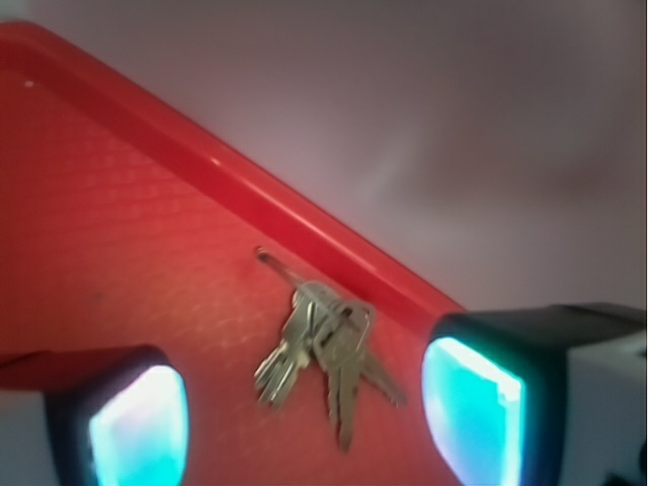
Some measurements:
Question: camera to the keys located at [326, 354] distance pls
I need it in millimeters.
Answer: 129

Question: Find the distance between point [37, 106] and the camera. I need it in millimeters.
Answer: 123

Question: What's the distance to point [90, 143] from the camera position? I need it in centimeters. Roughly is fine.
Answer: 13

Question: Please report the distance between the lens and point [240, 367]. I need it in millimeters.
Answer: 122

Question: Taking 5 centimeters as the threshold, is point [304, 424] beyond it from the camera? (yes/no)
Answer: Yes

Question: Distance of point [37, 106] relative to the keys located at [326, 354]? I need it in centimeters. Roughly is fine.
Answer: 15

